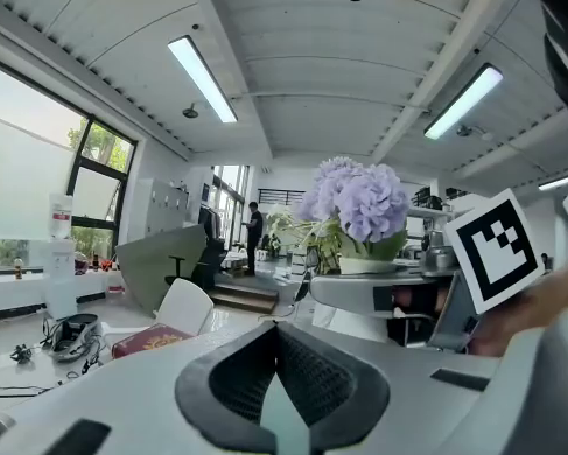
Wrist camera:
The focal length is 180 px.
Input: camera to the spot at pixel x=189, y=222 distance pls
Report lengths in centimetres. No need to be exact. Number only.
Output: 350
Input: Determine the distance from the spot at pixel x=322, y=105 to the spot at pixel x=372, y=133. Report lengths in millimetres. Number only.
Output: 953
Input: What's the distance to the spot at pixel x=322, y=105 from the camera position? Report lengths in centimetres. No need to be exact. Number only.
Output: 199
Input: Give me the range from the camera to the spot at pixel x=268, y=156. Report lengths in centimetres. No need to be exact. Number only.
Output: 320
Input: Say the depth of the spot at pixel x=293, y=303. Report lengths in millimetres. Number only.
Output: 2816
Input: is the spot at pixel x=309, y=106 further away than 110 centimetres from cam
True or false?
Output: true
